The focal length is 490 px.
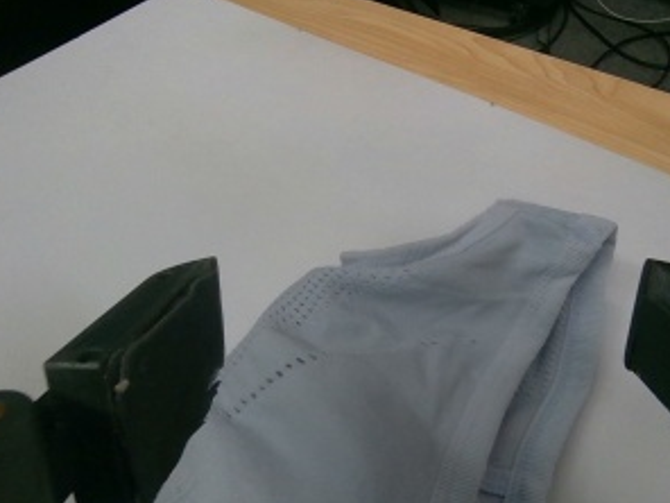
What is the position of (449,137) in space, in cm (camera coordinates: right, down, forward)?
(7.3, -7.3, 30.9)

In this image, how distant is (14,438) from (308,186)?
257 millimetres

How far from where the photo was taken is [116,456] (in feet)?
0.214

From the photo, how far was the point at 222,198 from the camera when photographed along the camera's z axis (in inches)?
12.45

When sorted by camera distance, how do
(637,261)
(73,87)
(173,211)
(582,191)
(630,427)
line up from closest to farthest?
1. (630,427)
2. (637,261)
3. (582,191)
4. (173,211)
5. (73,87)

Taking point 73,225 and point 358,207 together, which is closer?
point 358,207

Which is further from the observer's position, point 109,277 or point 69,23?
point 69,23

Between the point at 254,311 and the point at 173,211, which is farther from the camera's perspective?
the point at 173,211

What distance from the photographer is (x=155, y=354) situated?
0.071m

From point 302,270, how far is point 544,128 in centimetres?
17.4

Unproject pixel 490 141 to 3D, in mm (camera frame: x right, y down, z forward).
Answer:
(97, -68, 300)

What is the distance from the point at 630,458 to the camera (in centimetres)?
17.6

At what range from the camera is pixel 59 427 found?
6.5 cm

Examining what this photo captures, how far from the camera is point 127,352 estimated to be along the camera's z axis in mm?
66

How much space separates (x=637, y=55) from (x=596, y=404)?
1.471 meters

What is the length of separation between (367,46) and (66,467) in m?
0.425

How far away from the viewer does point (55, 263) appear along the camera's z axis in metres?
0.308

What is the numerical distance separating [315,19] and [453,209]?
0.300 metres

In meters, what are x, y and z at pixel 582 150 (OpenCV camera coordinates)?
(0.146, -0.060, 0.279)

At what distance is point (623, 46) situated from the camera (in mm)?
1342

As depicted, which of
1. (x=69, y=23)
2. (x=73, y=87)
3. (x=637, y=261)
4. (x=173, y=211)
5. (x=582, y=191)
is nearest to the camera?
(x=637, y=261)

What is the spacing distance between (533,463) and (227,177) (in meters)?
0.244

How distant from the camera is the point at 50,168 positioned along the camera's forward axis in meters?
0.372
